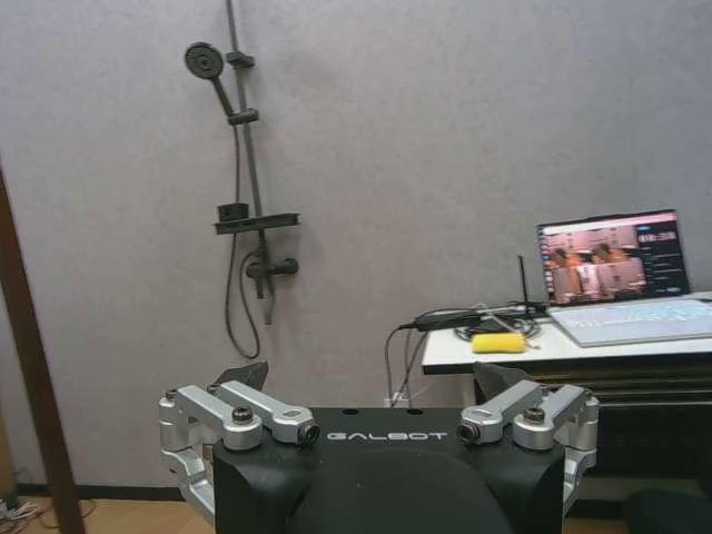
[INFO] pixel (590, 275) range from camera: 113.5 cm
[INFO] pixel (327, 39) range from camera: 142.2 cm
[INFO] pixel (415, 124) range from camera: 139.4 cm
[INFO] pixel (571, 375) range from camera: 93.7 cm
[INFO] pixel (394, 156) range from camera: 142.3 cm
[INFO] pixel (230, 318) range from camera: 164.5 cm
